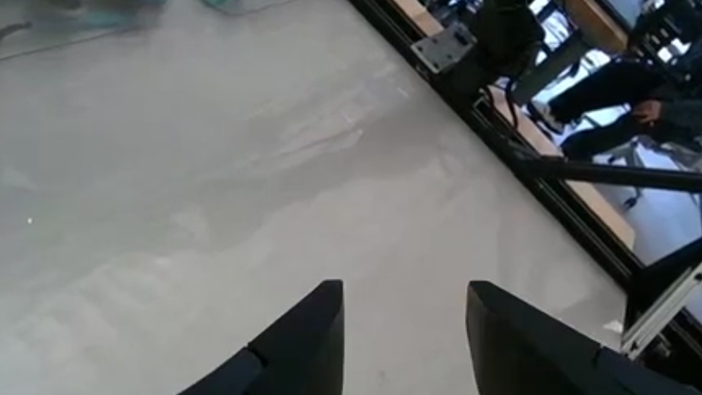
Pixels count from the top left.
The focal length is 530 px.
**Question:** The spot at pixel column 286, row 350 — depth (inches)? No need to be exact. Tell me briefly.
**Answer:** Around 3in.

**Question:** does the spot at pixel column 534, row 232 sit further than 20in away from the lens
**Answer:** yes

**Question:** From this vantage point, how far off is the spot at pixel column 381, row 180 (inches)? No need to be exact. Tell me briefly.
**Answer:** Looks like 22in.

**Question:** How far does the camera sit from the spot at pixel column 102, row 219 (inches)? No need to be exact. Tell me briefly.
**Answer:** 14in.

**Question:** Which is further off, the spot at pixel column 7, row 319 or the spot at pixel column 23, row 128? Tell me briefly.
**Answer:** Looks like the spot at pixel column 23, row 128.

**Question:** How much distance separates the camera from the spot at pixel column 510, row 356 (inches)? No need to be exact. Tell me briefly.
**Answer:** 3in from the camera.

**Question:** Using depth, how far is the spot at pixel column 510, row 356 from the spot at pixel column 102, row 219 (inches)? No need to be exact. Tell me briefly.
**Answer:** approx 13in

